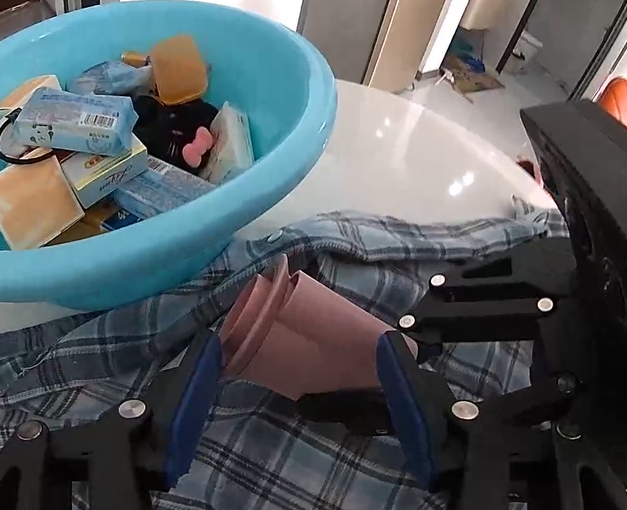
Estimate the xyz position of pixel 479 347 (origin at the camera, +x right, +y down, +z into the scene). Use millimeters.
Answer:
(122, 68, 245)

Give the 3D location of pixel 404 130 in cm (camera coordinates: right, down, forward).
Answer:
(11.1, -14.9, 41.8)

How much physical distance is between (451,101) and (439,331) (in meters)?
2.33

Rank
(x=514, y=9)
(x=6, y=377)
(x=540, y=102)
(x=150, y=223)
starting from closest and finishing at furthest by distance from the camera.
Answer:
1. (x=150, y=223)
2. (x=6, y=377)
3. (x=514, y=9)
4. (x=540, y=102)

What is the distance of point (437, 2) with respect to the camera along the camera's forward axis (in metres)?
1.46

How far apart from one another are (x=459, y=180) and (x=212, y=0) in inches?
57.54

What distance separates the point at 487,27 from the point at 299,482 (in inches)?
118.70

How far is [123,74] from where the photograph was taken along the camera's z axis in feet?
0.76

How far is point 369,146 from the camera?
1.250 feet

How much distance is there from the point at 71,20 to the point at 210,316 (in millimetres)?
299

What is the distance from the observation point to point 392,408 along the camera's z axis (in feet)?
0.32

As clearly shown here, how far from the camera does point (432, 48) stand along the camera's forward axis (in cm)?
194.1

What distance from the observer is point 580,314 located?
0.11m

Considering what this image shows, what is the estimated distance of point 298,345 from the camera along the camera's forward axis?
0.12m

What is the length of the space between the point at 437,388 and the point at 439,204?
0.29 meters

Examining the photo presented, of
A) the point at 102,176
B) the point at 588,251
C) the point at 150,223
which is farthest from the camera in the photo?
the point at 102,176

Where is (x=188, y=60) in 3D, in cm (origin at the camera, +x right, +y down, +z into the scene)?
(-10.0, -15.7, 25.5)

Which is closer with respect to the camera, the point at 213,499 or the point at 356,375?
the point at 356,375

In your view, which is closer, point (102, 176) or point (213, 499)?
point (213, 499)

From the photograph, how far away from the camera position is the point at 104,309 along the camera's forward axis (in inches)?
7.72

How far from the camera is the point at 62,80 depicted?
24.9cm

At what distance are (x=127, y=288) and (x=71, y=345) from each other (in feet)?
0.17

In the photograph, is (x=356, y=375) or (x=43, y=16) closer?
(x=356, y=375)
